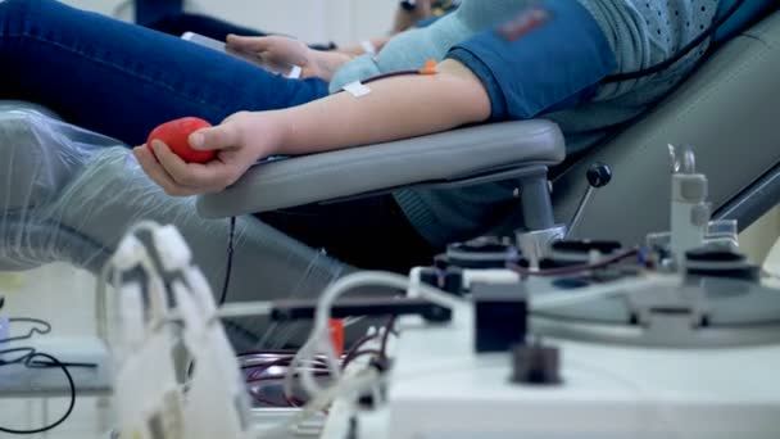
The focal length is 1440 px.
Operator: how long the gray padded armrest in real life
(in feet)
Robot: 1.3 feet.
Operator: The red squeeze ball at column 181, row 139, length end to end? (in feet)
Robot: 0.2 feet.
Operator: Distance of the gray padded armrest at column 390, row 167 relative to the red squeeze ball at column 181, row 139? (in feet)
Robot: 0.7 feet.
